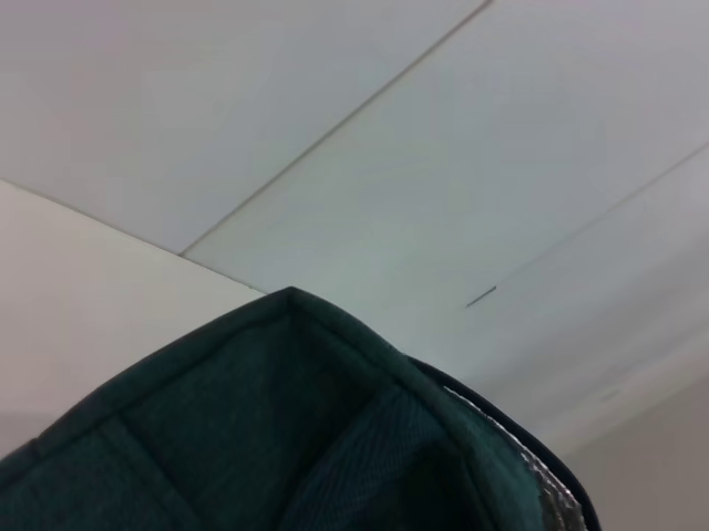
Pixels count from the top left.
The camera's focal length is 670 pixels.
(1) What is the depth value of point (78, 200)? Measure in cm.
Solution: From where the picture was taken, point (78, 200) is about 46cm away.
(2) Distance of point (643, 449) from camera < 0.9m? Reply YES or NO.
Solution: NO.
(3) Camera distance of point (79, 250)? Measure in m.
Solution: Point (79, 250) appears at a camera distance of 0.44m.
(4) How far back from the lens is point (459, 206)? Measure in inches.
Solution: Point (459, 206) sits 25in from the camera.
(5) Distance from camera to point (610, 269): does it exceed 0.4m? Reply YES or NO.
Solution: YES.
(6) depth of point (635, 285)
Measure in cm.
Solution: From where the picture was taken, point (635, 285) is about 96cm away.
